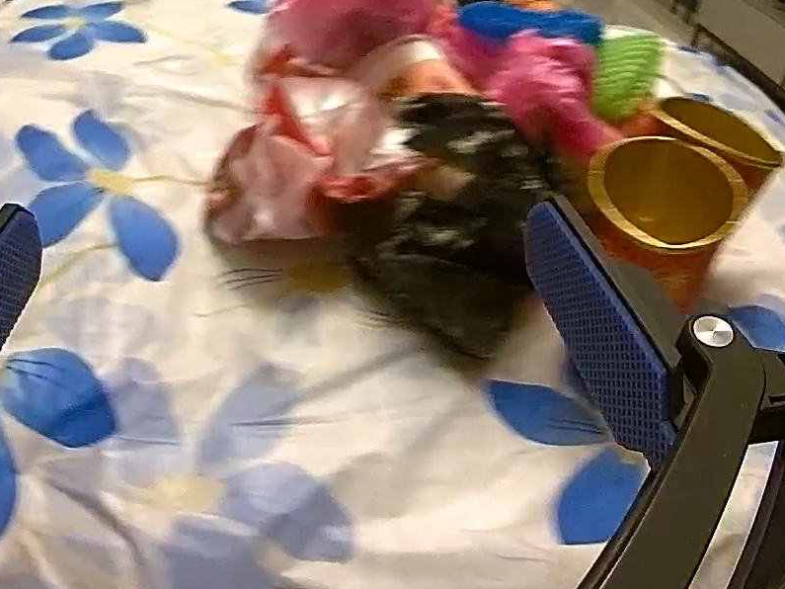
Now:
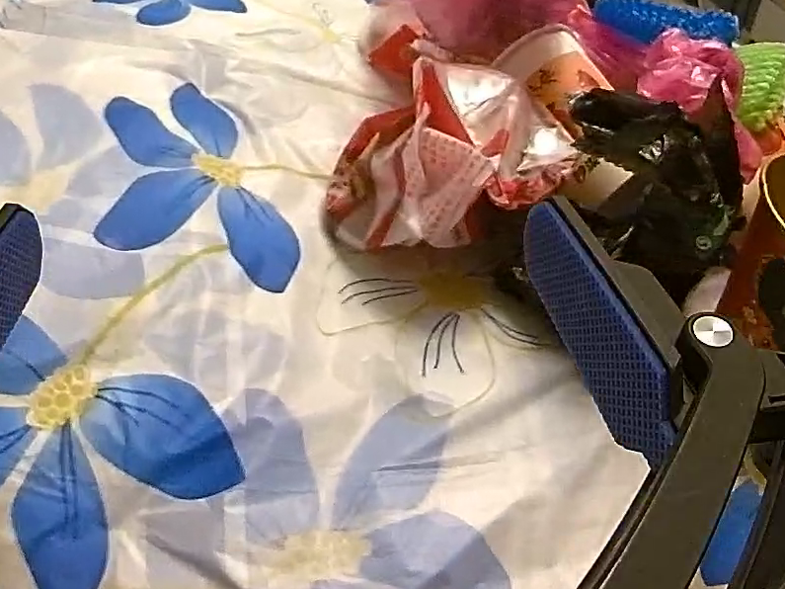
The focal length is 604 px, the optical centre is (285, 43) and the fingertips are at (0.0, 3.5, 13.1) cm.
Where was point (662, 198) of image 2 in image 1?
[486, 188]
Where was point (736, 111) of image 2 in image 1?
[587, 101]
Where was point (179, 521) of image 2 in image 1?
[69, 465]
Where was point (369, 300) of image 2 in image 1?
[237, 287]
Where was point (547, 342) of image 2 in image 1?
[399, 320]
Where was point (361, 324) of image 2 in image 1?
[229, 307]
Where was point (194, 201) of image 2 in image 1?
[87, 208]
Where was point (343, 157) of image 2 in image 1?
[219, 166]
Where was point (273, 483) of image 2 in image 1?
[143, 434]
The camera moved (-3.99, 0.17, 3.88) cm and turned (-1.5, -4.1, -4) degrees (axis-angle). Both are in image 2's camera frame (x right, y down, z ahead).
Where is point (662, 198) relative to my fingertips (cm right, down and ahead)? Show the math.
Same point in image 1: (486, 188)
Lens distortion: too large to triangulate
Depth ≈ 16.1 cm
Right of the camera ≈ 12.1 cm
Down from the camera ≈ 5.0 cm
Offset = (right, down, depth) − fingertips = (12.1, 5.0, 16.1) − (0.0, 3.5, 13.1) = (12.1, 1.5, 3.0) cm
Between the fingers? no
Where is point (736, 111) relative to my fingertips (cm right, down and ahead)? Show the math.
Same point in image 1: (587, 101)
Lens distortion: too large to triangulate
Depth ≈ 23.5 cm
Right of the camera ≈ 22.2 cm
Down from the camera ≈ 3.3 cm
Offset = (right, down, depth) − fingertips = (22.2, 3.3, 23.5) − (0.0, 3.5, 13.1) = (22.2, -0.2, 10.4) cm
Between the fingers? no
